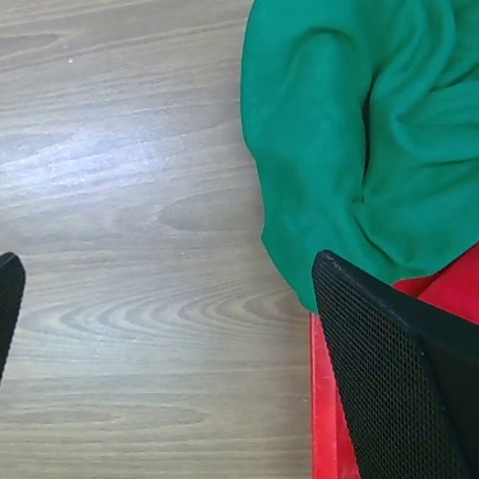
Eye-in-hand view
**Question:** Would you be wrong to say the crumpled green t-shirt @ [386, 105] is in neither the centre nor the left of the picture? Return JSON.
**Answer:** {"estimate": "no"}

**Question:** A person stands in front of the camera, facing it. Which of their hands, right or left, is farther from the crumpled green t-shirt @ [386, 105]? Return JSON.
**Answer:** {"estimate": "right"}

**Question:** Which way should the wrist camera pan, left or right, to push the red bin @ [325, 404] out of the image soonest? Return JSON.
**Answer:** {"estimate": "left"}

